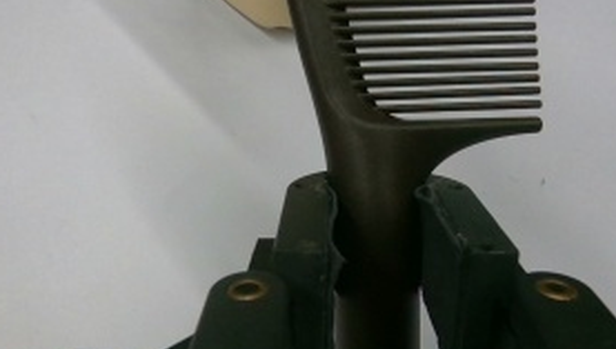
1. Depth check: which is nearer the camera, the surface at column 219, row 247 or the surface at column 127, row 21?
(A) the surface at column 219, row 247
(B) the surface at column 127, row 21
(A)
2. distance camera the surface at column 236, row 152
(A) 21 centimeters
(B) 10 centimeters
(A)
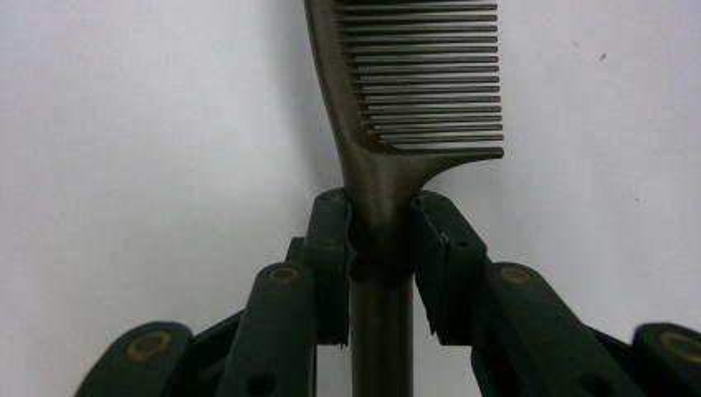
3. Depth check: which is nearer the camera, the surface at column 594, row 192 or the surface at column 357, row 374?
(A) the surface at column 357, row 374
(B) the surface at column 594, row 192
(A)
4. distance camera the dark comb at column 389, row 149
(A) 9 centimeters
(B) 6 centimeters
(A)
